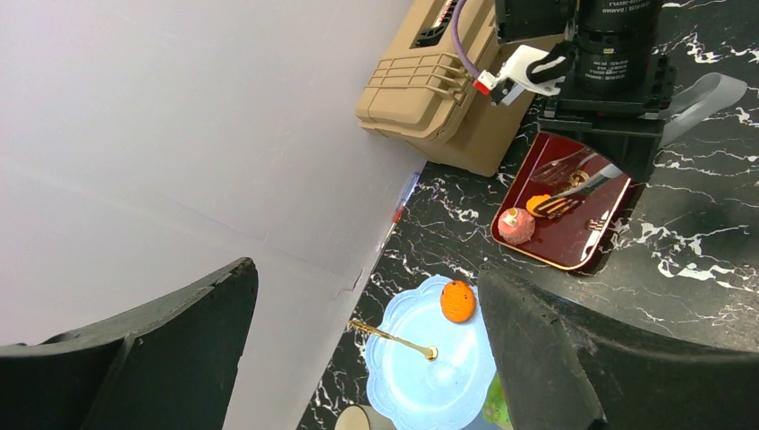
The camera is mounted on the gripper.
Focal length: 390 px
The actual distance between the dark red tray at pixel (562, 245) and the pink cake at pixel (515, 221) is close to 74 mm.
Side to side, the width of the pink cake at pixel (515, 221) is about 53 mm.
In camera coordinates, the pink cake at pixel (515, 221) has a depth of 580 mm.
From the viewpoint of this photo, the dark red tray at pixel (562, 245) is 544 mm away.
